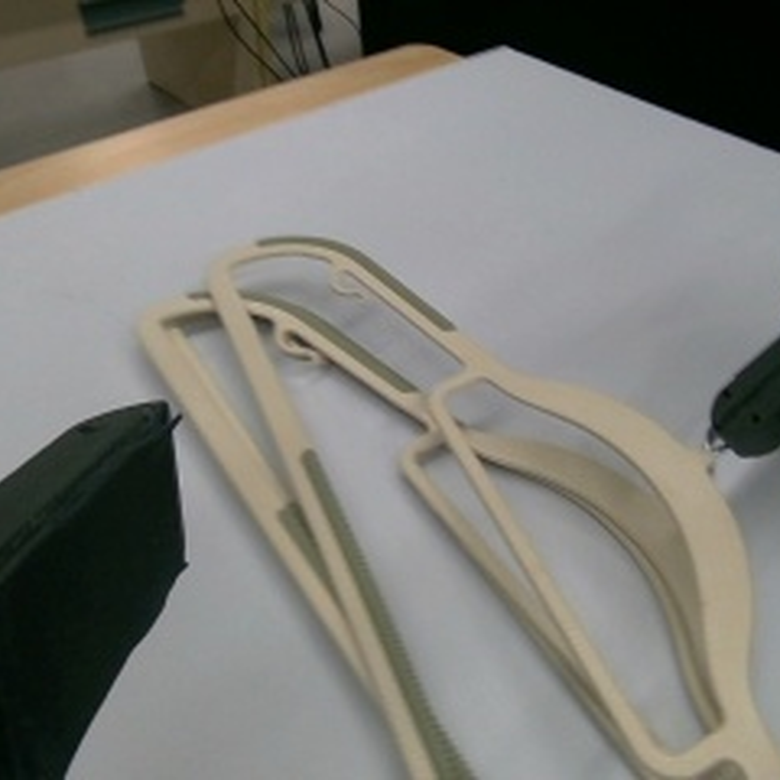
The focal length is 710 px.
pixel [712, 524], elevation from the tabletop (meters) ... 0.031
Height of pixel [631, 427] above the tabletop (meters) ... 0.036
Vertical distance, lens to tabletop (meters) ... 0.223
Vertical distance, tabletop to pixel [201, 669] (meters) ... 0.000
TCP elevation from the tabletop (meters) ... 0.138
